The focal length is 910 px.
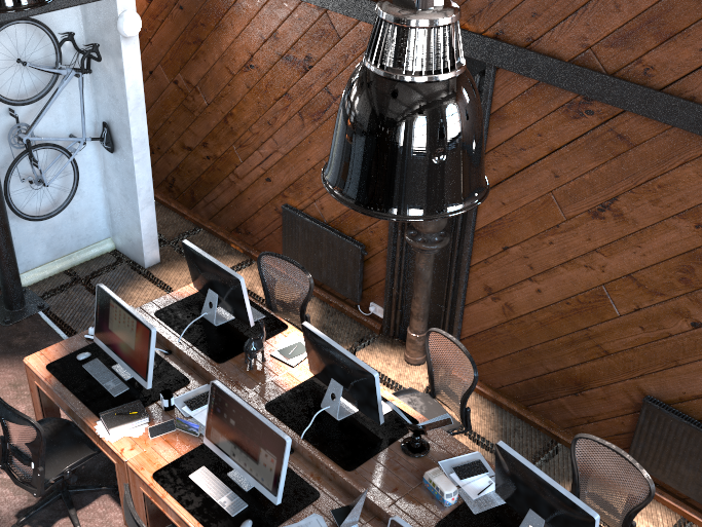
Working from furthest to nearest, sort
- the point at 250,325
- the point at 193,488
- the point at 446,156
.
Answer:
the point at 250,325
the point at 193,488
the point at 446,156

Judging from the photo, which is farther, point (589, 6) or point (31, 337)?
point (31, 337)

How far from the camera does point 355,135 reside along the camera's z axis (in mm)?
2275

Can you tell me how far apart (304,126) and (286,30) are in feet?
2.69

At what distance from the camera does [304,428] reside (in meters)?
6.01

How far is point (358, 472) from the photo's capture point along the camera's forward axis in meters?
5.71

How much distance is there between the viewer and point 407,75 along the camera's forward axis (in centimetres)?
219

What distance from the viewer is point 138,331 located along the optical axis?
6076 millimetres

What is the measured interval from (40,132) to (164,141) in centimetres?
169

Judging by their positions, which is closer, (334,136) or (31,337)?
(334,136)

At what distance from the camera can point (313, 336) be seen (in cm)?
600

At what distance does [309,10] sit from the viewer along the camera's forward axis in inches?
288

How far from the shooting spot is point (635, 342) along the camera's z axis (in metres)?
6.29

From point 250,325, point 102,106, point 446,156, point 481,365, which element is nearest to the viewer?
point 446,156

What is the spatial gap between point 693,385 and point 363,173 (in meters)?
4.54

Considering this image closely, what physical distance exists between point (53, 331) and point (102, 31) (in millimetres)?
2636

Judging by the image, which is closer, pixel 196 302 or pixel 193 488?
pixel 193 488

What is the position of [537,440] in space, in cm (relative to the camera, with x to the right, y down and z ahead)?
(144, 137, 708)

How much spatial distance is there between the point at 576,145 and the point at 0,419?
4.16 meters

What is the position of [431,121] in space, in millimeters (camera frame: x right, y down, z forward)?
(192, -340, 2206)

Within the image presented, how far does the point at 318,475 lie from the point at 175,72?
483 centimetres

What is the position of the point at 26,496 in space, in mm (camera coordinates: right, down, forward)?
(-2305, 1656, 6365)

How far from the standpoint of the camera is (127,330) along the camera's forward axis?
6.17 metres
